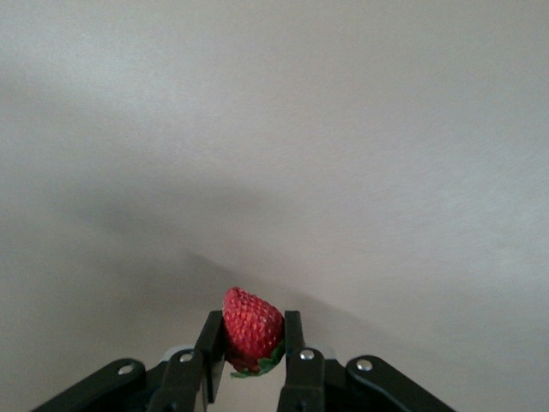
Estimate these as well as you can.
Operator: the strawberry seen at (254, 324), width
Robot: 24 millimetres.
